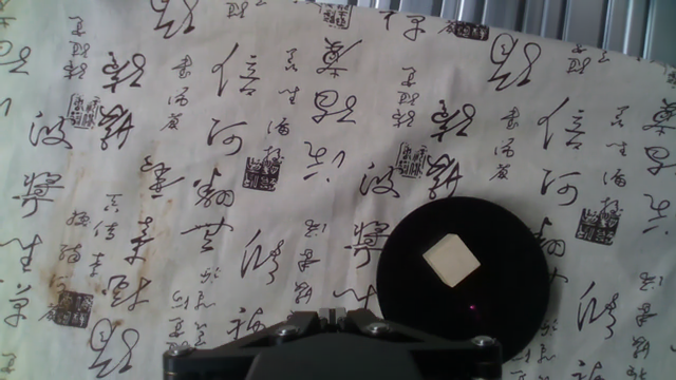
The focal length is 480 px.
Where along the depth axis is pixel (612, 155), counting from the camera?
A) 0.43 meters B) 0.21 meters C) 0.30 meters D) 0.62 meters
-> A
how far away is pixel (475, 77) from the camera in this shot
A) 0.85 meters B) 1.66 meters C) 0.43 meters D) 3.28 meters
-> C
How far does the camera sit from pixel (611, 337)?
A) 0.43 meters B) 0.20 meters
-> A
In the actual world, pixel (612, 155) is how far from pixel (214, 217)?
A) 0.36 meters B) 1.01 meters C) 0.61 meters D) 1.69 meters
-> A
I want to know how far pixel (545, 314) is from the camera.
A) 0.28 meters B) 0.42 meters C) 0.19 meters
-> B
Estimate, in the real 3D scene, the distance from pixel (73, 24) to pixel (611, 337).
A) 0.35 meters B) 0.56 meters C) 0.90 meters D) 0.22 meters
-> B
